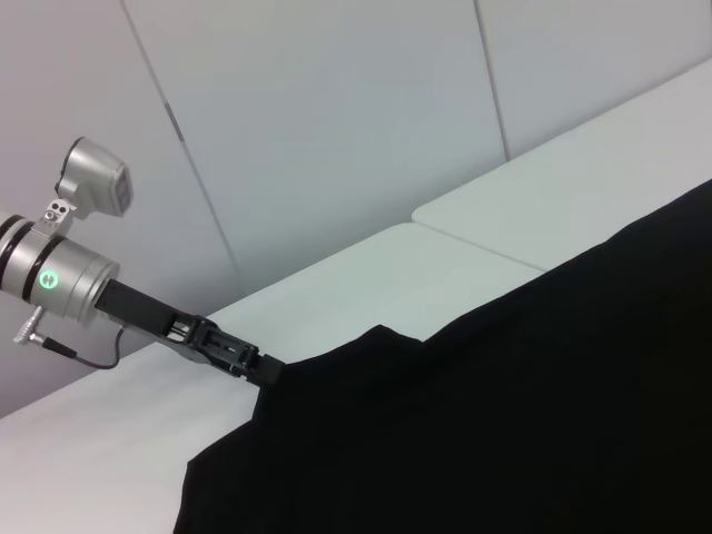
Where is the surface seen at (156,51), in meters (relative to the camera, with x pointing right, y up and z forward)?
(-0.219, 0.231, 0.720)

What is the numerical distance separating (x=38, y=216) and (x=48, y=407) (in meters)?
0.207

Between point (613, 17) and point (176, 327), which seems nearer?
point (176, 327)

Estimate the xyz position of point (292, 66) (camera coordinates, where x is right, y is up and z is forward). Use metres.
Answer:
(-0.081, 0.232, 0.773)

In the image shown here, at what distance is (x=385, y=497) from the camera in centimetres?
43.0

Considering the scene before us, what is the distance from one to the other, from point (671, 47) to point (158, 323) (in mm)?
831

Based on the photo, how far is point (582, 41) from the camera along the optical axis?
2.970 feet

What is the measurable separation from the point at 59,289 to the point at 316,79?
416mm

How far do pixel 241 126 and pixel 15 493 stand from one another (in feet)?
1.434

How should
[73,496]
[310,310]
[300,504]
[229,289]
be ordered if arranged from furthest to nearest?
[229,289]
[310,310]
[73,496]
[300,504]

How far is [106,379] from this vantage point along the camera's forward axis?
70.5 centimetres

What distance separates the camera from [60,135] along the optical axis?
28.27 inches

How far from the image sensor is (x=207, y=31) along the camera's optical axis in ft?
2.393

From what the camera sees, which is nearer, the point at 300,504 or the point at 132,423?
the point at 300,504

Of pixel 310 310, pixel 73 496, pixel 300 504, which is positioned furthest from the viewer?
pixel 310 310

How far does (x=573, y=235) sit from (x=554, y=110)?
322mm

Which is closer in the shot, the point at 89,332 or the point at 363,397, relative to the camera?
the point at 363,397

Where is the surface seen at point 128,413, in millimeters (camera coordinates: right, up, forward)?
(-217, -134, 629)

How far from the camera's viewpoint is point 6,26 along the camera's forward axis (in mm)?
667

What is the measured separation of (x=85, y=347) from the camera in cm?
79.3

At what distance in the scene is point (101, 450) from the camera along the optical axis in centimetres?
58.7

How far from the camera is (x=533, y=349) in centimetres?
51.2

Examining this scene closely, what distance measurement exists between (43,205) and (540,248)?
20.77 inches
